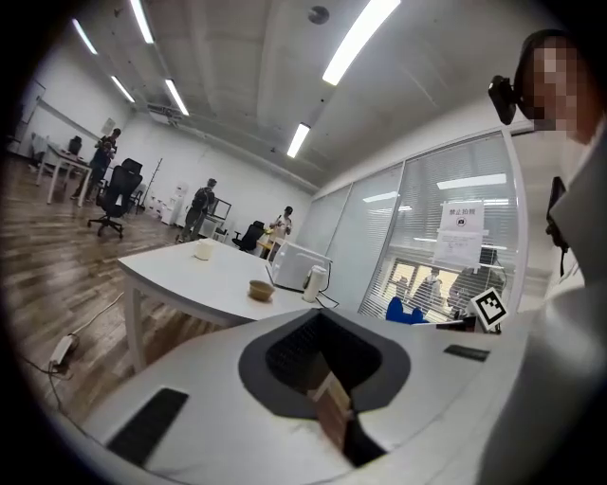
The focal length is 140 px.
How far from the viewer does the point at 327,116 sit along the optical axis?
7.822 ft

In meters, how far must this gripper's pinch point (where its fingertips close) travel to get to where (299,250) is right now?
0.69

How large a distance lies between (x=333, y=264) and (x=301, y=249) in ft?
4.22

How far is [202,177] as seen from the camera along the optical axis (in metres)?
3.25

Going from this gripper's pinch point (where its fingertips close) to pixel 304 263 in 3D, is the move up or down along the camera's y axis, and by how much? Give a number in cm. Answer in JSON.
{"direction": "down", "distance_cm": 9.4}

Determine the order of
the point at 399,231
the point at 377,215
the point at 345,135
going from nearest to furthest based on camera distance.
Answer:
the point at 399,231 → the point at 377,215 → the point at 345,135

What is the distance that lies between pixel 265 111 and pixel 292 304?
4.02 meters

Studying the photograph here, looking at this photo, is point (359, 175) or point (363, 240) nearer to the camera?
point (363, 240)

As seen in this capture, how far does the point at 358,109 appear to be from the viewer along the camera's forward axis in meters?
1.97

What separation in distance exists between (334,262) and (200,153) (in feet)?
15.41

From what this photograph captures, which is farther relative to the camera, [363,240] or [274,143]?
[274,143]

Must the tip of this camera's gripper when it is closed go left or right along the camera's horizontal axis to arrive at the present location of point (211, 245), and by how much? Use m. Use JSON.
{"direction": "left", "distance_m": 0.553}

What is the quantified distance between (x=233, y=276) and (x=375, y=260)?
1.24 meters

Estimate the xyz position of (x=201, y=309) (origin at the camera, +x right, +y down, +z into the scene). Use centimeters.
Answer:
(-34.1, 22.0, 34.7)

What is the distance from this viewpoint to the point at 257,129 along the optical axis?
10.856 ft

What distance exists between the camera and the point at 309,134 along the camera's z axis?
9.988 feet

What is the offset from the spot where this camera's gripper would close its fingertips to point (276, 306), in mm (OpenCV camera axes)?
(-157, 230, 438)

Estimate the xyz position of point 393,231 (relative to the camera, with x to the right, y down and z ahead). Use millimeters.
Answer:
(800, -65, 1311)

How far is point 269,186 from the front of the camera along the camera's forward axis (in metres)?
3.95

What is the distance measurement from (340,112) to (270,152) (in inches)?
86.36

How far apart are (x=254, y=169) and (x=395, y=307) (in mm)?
4529

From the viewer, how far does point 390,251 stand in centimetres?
126.2

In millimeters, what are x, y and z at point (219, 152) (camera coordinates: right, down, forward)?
(-2720, -2530, 3374)

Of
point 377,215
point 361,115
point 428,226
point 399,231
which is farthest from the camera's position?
point 361,115

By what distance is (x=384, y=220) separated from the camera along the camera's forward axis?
4.793ft

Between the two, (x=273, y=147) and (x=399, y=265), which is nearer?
(x=399, y=265)

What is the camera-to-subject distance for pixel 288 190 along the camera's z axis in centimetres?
415.3
